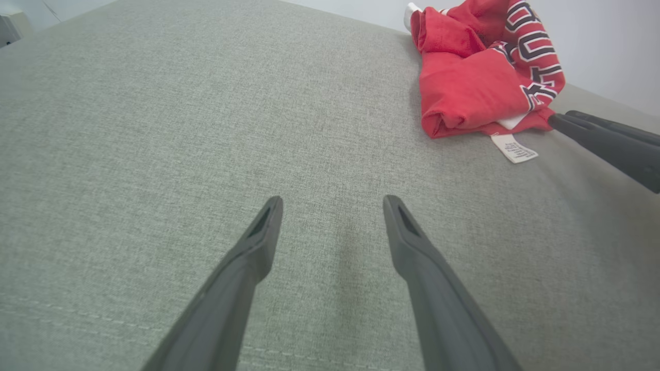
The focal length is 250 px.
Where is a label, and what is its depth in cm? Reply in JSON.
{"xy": [518, 153], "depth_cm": 20.7}
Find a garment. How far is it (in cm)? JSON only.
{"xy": [493, 83], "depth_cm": 18.8}
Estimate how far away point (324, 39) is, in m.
0.271
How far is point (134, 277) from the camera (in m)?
0.122
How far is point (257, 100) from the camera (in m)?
0.190
